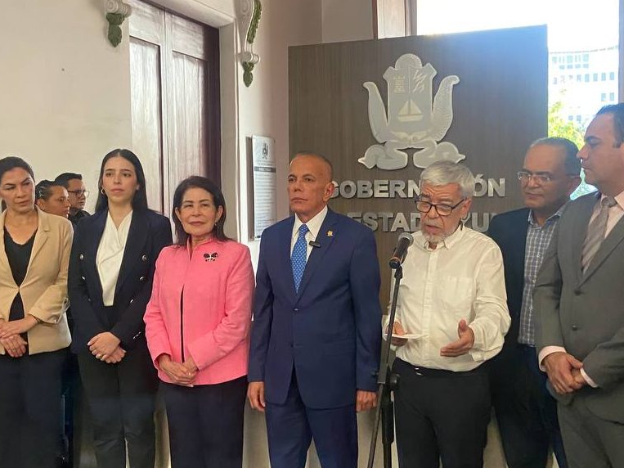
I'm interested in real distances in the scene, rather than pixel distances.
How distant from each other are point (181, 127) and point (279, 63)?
1.59 metres

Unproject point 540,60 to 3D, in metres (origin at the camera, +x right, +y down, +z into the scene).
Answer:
(1.43, -1.08, 4.29)

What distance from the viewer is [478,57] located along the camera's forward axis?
4.44 m

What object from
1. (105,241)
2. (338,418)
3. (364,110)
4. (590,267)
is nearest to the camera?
(590,267)

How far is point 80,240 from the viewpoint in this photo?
9.20 ft

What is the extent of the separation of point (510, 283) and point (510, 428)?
0.50m

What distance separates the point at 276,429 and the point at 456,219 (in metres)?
0.94

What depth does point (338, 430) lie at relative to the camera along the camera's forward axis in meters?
2.36

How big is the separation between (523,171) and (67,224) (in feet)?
6.04

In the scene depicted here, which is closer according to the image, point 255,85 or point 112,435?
point 112,435

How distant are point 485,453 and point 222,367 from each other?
0.97 meters

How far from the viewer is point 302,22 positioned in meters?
6.91

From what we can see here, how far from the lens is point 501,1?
663 centimetres

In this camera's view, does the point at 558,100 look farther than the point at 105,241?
Yes

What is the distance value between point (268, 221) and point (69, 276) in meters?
3.57

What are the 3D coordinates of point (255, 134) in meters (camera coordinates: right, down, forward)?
(-0.49, -0.87, 6.18)

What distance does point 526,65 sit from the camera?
14.2 feet

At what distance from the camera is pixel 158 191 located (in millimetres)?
5058

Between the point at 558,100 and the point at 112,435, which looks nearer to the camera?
the point at 112,435

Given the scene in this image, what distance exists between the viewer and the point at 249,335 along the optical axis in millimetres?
2541

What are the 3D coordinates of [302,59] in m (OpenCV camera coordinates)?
(-0.07, -1.20, 4.84)

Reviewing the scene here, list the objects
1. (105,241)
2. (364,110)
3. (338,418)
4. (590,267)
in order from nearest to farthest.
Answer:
(590,267)
(338,418)
(105,241)
(364,110)

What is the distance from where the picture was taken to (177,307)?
100.0 inches
